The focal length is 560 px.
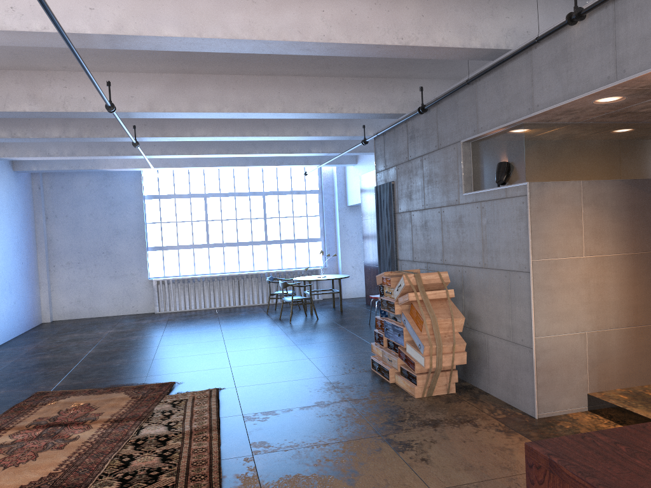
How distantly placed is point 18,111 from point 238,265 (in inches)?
332

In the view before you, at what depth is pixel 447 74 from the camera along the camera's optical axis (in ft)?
26.5

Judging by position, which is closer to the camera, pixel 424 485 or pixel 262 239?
pixel 424 485

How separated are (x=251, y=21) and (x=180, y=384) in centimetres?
441

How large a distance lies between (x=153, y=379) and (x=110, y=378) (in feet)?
2.13

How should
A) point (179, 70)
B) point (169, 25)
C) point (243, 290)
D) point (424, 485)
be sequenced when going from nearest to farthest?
1. point (424, 485)
2. point (169, 25)
3. point (179, 70)
4. point (243, 290)

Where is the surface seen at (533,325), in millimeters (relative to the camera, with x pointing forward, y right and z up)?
(5072, 1655, -619)

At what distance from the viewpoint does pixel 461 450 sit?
4481 millimetres

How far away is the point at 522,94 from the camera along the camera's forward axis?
5.02 metres

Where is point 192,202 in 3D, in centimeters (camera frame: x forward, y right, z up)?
(1466, -409, 140)

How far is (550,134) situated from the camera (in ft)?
17.4

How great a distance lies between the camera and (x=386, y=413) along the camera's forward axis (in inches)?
216

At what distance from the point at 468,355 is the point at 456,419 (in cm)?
128

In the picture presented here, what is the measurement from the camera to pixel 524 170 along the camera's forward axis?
17.2 feet

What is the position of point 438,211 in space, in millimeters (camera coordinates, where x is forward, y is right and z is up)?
(6923, 1092, 554)

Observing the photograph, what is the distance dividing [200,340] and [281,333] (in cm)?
143

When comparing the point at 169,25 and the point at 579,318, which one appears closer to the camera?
the point at 169,25

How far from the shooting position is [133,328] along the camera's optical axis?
1180cm

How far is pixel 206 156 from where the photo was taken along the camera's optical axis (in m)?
11.4

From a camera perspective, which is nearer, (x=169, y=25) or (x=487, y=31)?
(x=169, y=25)

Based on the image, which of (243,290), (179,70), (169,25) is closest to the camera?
(169,25)

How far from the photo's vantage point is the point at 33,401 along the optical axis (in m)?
6.46

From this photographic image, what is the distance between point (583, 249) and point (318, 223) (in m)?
10.8
